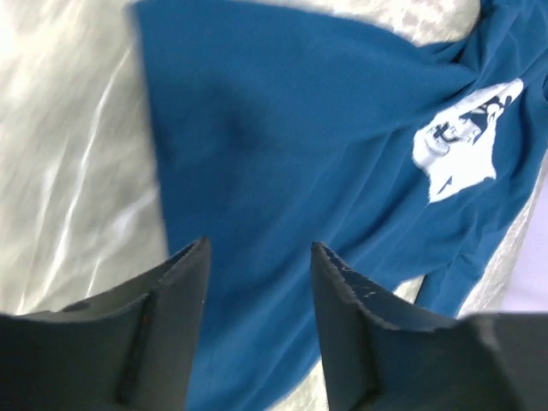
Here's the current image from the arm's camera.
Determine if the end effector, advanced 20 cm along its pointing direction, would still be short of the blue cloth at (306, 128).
No.
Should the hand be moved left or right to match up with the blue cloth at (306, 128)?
Should be right.
